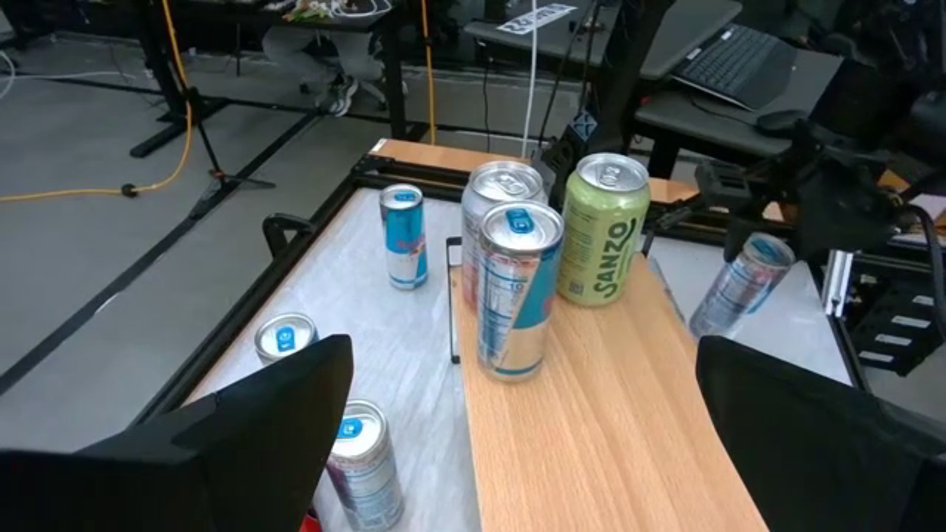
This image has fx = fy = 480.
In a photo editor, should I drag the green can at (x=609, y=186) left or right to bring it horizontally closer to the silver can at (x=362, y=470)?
Left.

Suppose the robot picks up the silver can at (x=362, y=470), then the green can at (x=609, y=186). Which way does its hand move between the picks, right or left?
Right.

